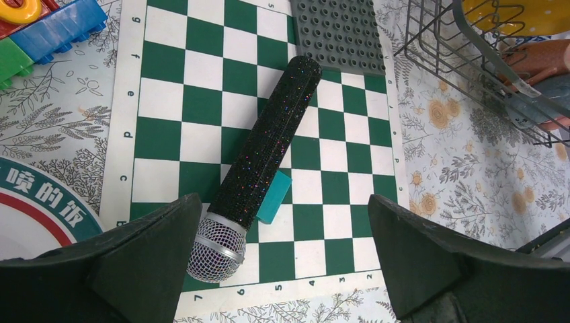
How far into the scene is the spot at pixel (x=104, y=177), counting from the camera? Approx. 23.0 cm
Estimate depth: the spot at pixel (x=130, y=167). Approx. 24.0 cm
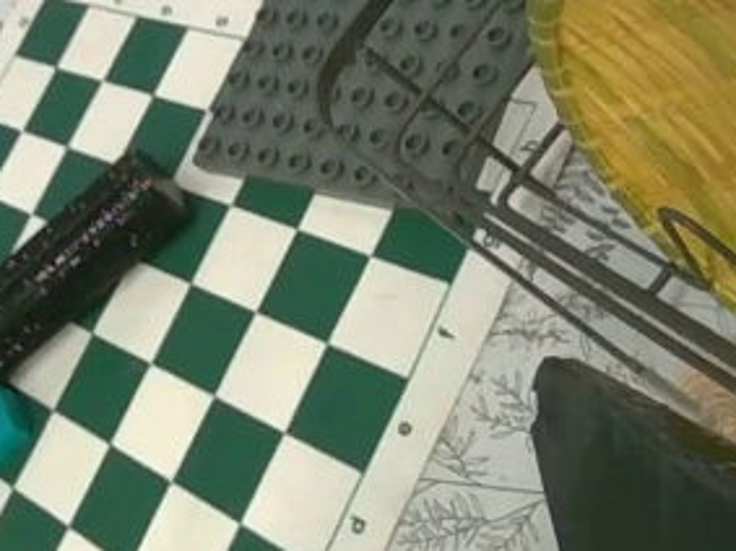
How far into the scene is the spot at pixel (x=472, y=432), counting from the camera? Approx. 39.0 cm
Estimate depth: the spot at pixel (x=362, y=178). Approx. 43.4 cm
